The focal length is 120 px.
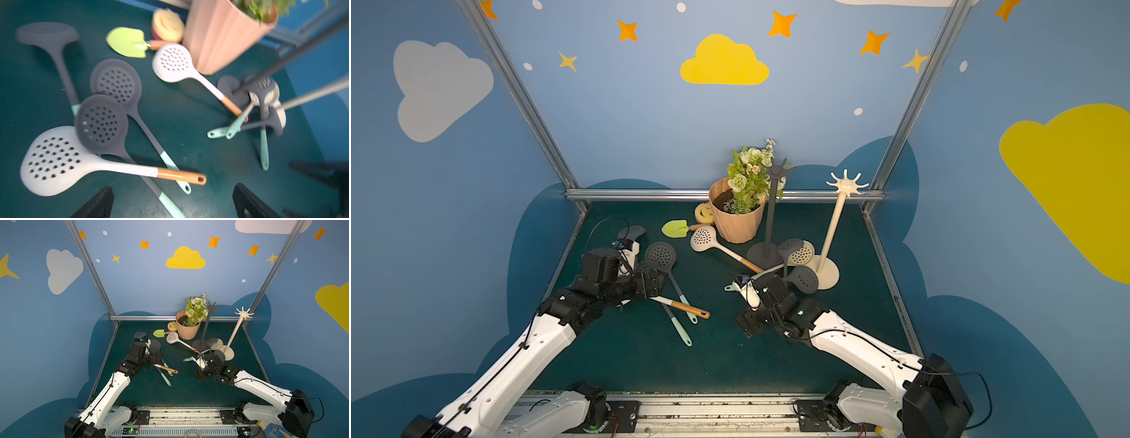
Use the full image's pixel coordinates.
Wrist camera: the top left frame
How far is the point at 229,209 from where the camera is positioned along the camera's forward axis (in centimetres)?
30.3

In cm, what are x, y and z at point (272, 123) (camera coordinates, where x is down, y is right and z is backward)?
(1.5, 31.4, -38.3)

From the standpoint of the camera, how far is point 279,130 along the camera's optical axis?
395 millimetres

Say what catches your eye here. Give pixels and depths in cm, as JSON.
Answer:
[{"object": "white skimmer", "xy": [56, 160], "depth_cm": 18.6}]

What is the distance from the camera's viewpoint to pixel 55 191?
0.610ft

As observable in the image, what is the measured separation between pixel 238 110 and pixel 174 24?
30.5 centimetres

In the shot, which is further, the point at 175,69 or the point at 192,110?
the point at 192,110

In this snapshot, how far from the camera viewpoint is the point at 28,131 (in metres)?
0.21

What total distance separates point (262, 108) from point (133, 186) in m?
0.42

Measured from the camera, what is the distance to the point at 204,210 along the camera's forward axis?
0.28m

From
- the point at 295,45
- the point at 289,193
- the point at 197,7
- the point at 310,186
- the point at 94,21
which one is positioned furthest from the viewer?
the point at 295,45

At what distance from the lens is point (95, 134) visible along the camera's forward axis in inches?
8.69

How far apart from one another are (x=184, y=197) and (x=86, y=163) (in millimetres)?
207

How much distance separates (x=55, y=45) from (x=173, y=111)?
0.861ft

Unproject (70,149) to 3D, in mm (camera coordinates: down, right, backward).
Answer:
(45, -164, -196)

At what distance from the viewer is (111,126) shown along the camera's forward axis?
245 millimetres

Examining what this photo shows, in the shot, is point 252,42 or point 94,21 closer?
point 252,42

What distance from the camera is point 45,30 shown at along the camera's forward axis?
232 mm
